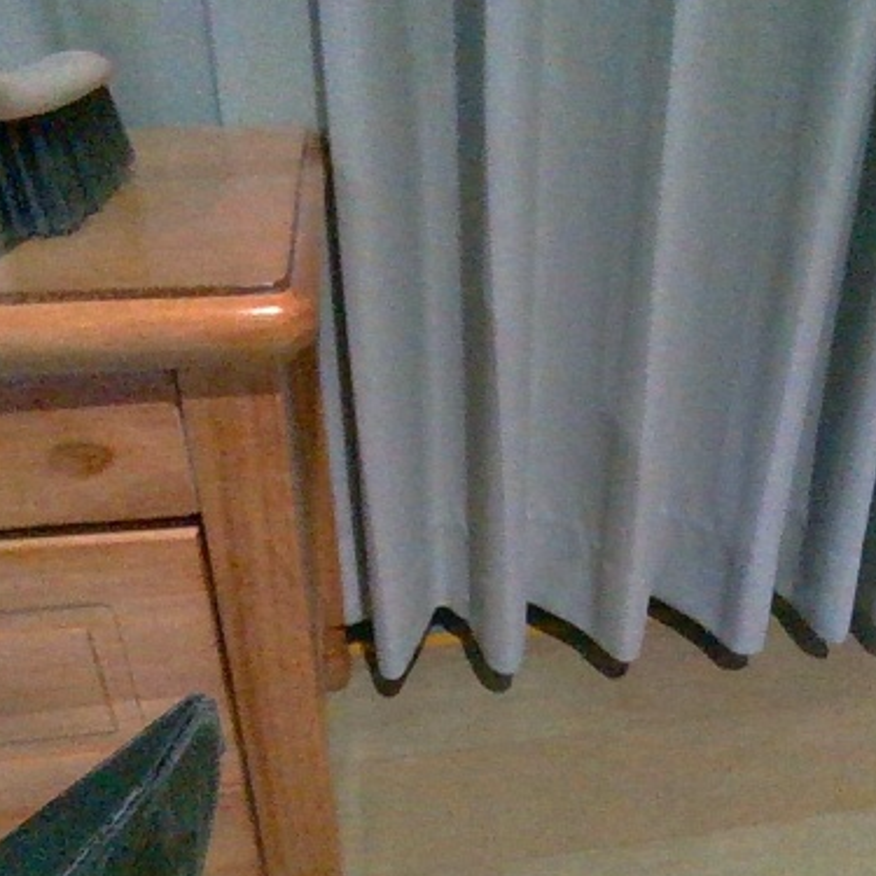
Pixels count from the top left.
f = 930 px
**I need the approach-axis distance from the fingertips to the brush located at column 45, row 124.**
38.3 cm

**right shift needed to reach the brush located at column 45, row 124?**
no

